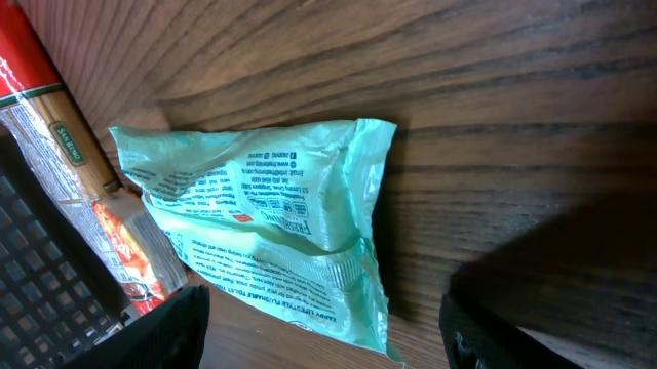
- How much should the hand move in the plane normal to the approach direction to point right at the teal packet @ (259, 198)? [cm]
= left 1.9 / up 2.7
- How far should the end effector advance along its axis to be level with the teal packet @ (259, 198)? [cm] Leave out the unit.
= 1.4
